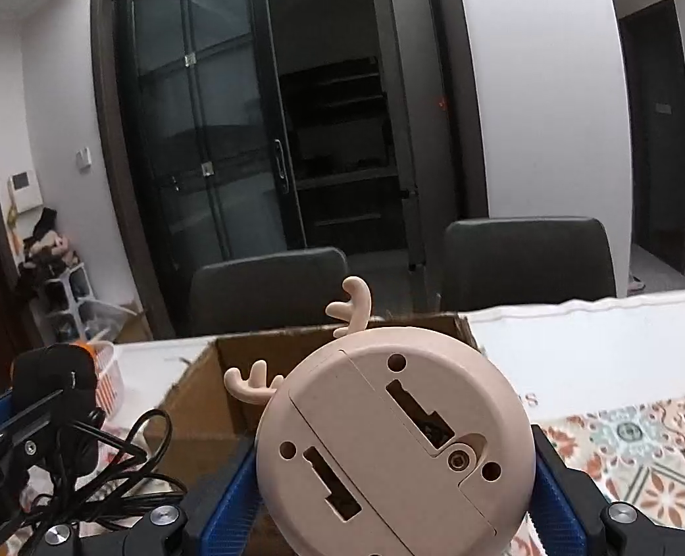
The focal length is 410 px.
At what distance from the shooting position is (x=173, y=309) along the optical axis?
1.908m

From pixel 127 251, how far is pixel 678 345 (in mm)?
1978

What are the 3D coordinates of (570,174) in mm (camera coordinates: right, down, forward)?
(814, -405, 1285)

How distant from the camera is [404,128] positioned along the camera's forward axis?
158.2 centimetres

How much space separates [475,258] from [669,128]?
2776 millimetres

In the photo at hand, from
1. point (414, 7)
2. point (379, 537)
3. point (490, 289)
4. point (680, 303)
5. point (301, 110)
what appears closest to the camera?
point (379, 537)

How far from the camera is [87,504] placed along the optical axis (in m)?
0.128

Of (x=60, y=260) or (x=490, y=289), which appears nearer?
(x=490, y=289)

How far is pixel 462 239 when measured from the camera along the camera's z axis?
0.831 m

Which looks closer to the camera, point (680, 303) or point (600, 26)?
point (680, 303)

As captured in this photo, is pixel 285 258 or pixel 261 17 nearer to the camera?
pixel 285 258

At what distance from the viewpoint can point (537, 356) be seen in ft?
1.630

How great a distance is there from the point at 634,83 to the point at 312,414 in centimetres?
389.9

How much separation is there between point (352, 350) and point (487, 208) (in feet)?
4.667

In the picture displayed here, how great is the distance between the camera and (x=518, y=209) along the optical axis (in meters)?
1.367

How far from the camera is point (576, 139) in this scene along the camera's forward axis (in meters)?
1.238

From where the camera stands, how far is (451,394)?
0.274 feet

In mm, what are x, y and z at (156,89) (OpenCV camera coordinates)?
(-851, -859, 1551)

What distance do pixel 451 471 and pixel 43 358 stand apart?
0.156m

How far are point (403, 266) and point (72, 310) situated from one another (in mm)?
2309

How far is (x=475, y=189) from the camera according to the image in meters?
1.387

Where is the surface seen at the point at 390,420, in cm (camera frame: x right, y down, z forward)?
(1.0, 3.1, 8.3)

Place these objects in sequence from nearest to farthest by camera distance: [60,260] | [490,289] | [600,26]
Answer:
[490,289] → [600,26] → [60,260]
